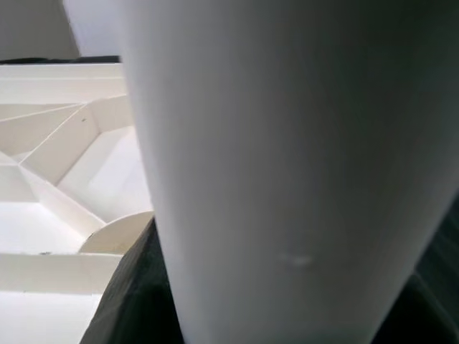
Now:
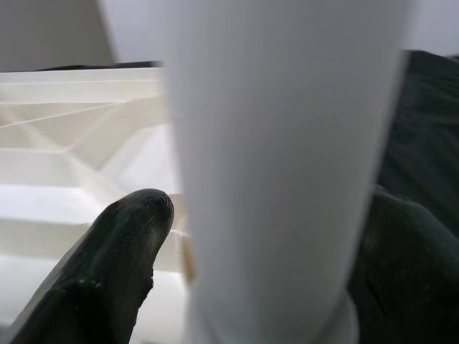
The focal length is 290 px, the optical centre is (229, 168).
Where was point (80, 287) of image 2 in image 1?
out of view
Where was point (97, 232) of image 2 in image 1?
on the gripper
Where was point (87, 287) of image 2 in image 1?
out of view
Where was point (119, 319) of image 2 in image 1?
on the gripper
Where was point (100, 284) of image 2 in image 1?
out of view
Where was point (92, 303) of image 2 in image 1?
out of view
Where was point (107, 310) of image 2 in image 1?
out of view
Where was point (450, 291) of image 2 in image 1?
on the gripper
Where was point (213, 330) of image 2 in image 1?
out of view
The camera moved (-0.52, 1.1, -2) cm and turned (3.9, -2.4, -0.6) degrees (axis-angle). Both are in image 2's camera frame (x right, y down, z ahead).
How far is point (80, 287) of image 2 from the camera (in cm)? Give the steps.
Same point in image 1: out of view, so can't triangulate
Estimated depth ≈ 5.4 cm
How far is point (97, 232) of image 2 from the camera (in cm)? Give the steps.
Same point in image 1: it moves with the camera, so can't triangulate
Estimated depth ≈ 6.5 cm
